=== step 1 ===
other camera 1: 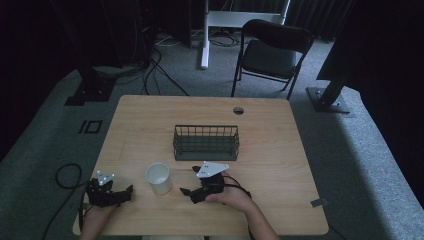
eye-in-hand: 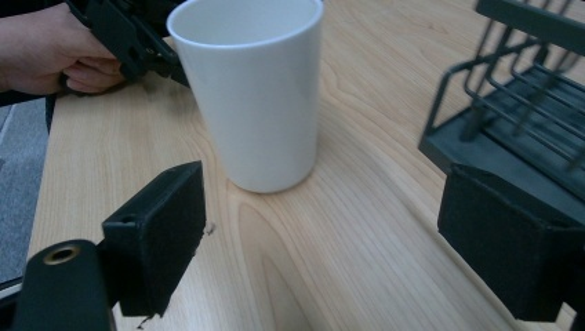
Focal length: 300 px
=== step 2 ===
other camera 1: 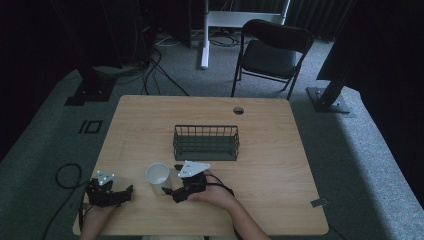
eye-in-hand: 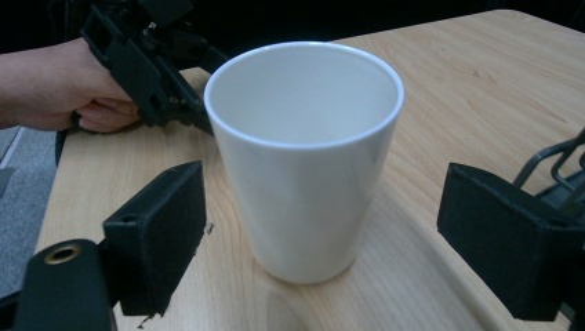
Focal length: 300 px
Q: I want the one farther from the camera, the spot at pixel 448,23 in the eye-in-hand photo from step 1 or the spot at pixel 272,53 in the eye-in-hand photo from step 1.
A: The spot at pixel 448,23 in the eye-in-hand photo from step 1 is the farther one.
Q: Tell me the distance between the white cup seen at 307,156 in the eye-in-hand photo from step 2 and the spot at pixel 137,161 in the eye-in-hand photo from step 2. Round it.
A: Just about 19 centimeters.
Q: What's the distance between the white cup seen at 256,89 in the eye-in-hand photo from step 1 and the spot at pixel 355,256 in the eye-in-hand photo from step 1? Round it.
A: I get 10 centimeters.
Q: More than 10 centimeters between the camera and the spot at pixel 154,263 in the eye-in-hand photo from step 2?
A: no
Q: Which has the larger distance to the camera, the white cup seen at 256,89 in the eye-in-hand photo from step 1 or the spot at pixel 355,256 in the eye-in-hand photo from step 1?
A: I'd go with the spot at pixel 355,256 in the eye-in-hand photo from step 1.
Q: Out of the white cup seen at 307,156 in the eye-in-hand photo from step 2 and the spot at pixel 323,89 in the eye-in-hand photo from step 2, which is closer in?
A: Looks like the white cup seen at 307,156 in the eye-in-hand photo from step 2.
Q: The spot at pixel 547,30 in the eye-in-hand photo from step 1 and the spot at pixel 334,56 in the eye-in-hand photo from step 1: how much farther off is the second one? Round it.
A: 19 centimeters, approximately.
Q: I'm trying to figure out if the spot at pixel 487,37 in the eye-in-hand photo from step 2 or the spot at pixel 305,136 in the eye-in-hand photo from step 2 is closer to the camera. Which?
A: The spot at pixel 305,136 in the eye-in-hand photo from step 2 is closer.
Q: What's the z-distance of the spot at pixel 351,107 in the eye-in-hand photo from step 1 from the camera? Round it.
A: Somewhere near 25 centimeters.
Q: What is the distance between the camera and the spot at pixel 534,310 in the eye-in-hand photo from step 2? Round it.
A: Its depth is about 7 centimeters.
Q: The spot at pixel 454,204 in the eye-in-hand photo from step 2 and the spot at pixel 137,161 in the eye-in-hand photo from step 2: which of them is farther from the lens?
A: The spot at pixel 137,161 in the eye-in-hand photo from step 2.
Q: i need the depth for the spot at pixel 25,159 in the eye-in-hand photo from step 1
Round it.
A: It's 115 centimeters away.
